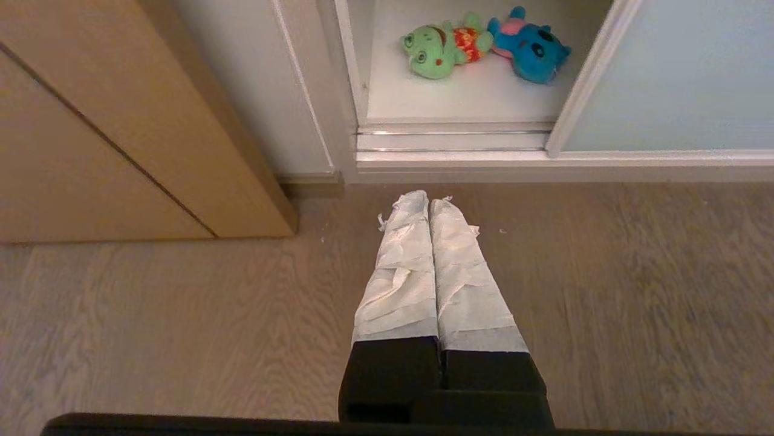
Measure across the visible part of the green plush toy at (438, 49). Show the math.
Actual size ≈ 17.3 cm
Endpoints: (409, 60), (488, 31)
Size in pixels = √((488 − 409)² + (60 − 31)²) = 84 px
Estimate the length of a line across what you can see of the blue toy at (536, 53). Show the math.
Actual size ≈ 15.3 cm
Endpoints: (505, 21), (555, 73)
Size in pixels = √((555 − 505)² + (73 − 21)²) = 72 px
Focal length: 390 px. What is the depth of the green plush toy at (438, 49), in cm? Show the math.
Depth = focal length × actual size ÷ size in pixels = 390 × 17.3 ÷ 84 = 80.3 cm
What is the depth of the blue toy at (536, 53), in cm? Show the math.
Depth = focal length × actual size ÷ size in pixels = 390 × 15.3 ÷ 72 = 82.9 cm
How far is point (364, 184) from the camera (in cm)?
84.8
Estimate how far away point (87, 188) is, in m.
0.60
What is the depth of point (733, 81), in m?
0.60
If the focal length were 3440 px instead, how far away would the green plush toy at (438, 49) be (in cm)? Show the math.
Depth = focal length × actual size ÷ size in pixels = 3440 × 17.3 ÷ 84 = 708.5 cm
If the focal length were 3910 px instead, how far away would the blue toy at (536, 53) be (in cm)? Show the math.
Depth = focal length × actual size ÷ size in pixels = 3910 × 15.3 ÷ 72 = 830.9 cm
